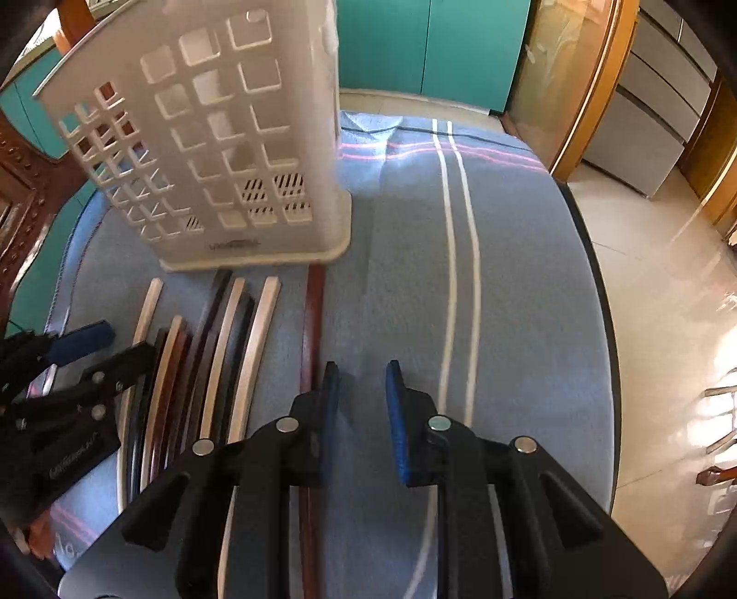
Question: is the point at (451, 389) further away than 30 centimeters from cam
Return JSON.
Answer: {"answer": false}

